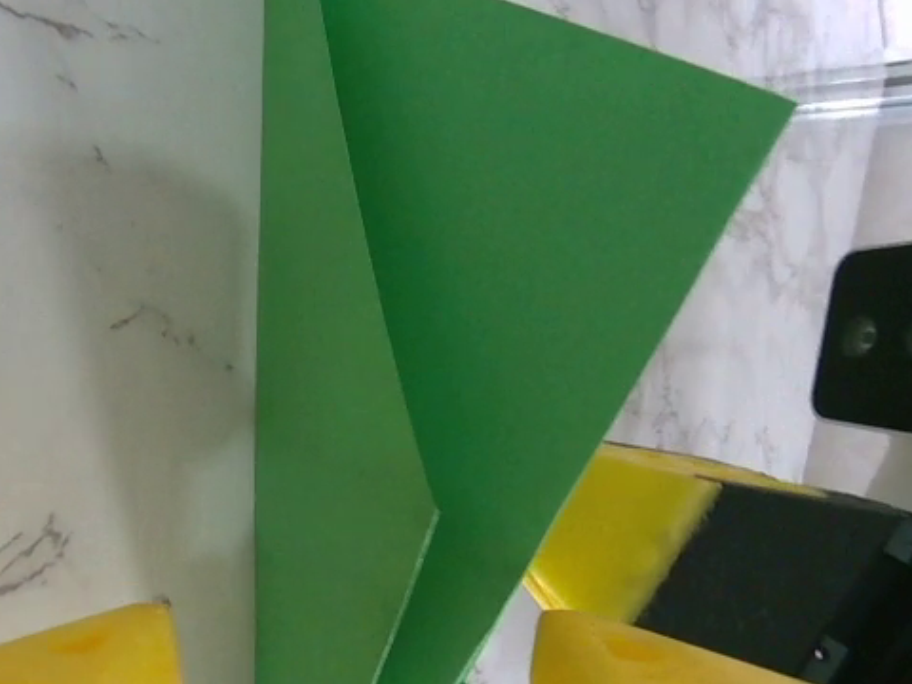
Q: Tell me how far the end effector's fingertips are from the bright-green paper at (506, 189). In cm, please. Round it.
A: The bright-green paper at (506, 189) is 6 centimetres away.
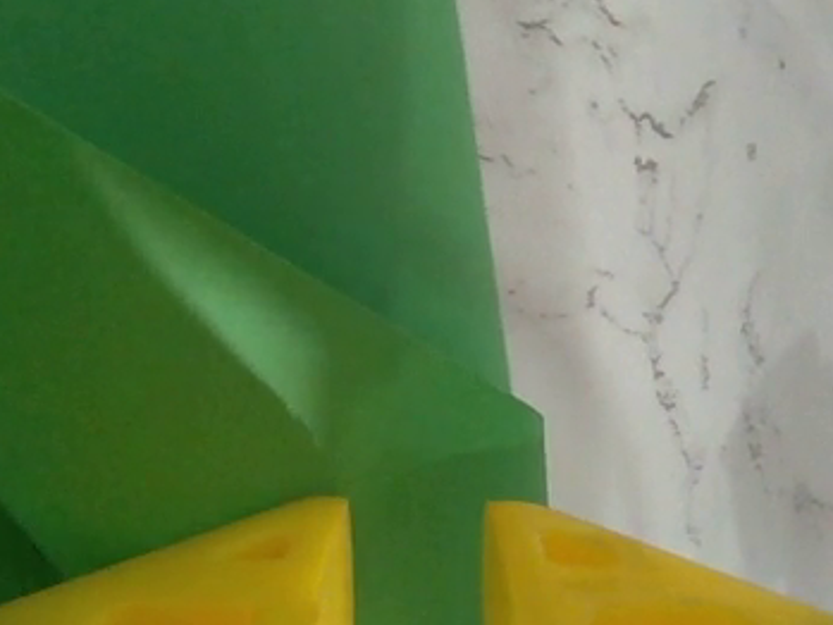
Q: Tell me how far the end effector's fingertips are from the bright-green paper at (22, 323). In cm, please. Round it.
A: The bright-green paper at (22, 323) is 5 centimetres away.
